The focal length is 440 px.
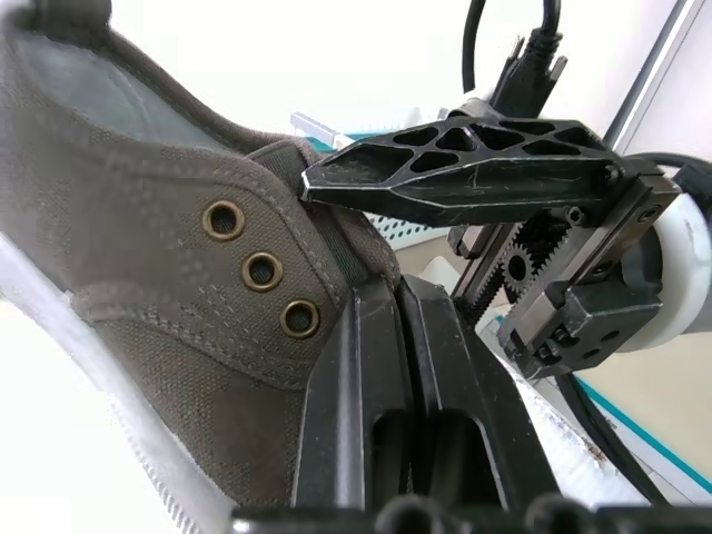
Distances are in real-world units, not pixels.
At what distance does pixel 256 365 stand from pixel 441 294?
42 millimetres

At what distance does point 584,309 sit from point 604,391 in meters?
0.275

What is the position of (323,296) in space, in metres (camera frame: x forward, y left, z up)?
(0.094, 0.007, -0.006)

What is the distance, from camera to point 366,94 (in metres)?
0.617

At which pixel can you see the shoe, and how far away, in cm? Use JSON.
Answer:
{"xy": [146, 256], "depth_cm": 8.9}

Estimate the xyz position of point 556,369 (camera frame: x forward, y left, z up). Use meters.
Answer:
(0.130, -0.061, -0.030)

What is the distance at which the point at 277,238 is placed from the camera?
90 mm

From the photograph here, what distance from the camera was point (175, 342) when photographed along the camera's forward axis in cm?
8.9

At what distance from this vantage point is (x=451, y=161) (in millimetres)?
98

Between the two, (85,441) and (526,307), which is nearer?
(526,307)

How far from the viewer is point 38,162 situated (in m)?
0.086

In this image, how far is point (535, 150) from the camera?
10.4 cm

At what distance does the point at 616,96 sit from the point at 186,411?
3.309ft

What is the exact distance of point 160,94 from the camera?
10.6 cm

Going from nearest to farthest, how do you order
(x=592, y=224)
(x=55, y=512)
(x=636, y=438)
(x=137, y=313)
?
(x=137, y=313), (x=592, y=224), (x=55, y=512), (x=636, y=438)

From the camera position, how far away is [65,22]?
8.9 centimetres

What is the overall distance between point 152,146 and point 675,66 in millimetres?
1017

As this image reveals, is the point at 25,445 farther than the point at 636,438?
No
